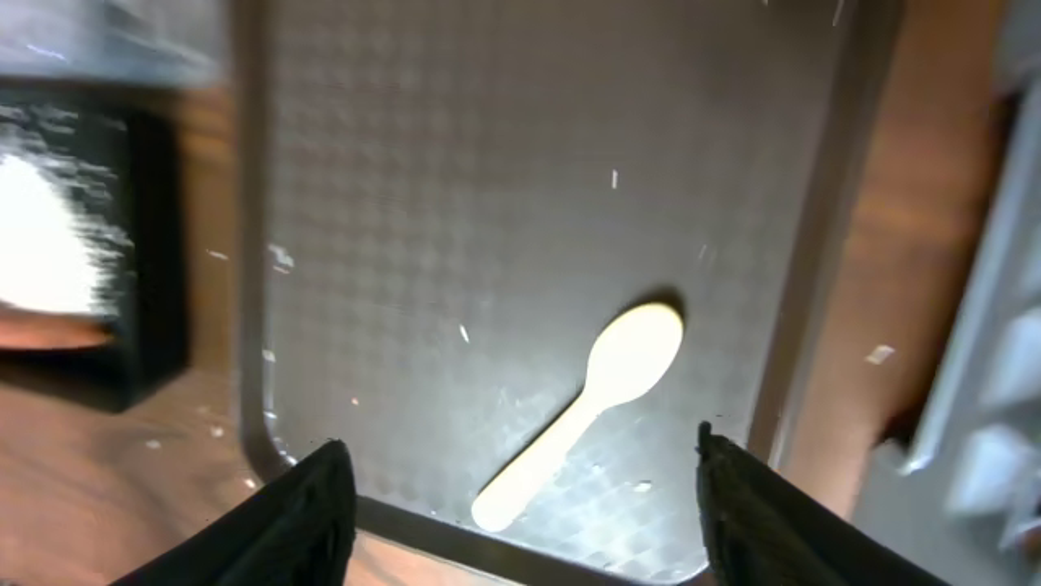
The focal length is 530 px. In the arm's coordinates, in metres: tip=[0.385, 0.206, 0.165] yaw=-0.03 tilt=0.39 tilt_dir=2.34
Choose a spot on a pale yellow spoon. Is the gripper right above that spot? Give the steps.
Pale yellow spoon: pixel (635, 350)
Spot straight below the gripper: (617, 309)
Gap right in the image ≈ 0.009 m
Gap up in the image ≈ -0.016 m
Image right, in the arm's axes = (cos(yaw), sin(yaw)) = (cos(-0.03), sin(-0.03)) = (1.000, -0.030)
Image up, in the arm's axes = (-sin(yaw), cos(yaw)) = (0.030, 1.000)
Move = gap right · image right + gap up · image up = 0.009 · (1.000, -0.030) + (-0.016) · (0.030, 1.000) = (0.009, -0.016) m
Goal = tip + move = (0.385, 0.206) + (0.009, -0.016) = (0.394, 0.190) m
Distance to move = √(0.009² + (-0.016)²) = 0.018 m
Lined up (within 0.02 m)? 0.018 < 0.02, so yes
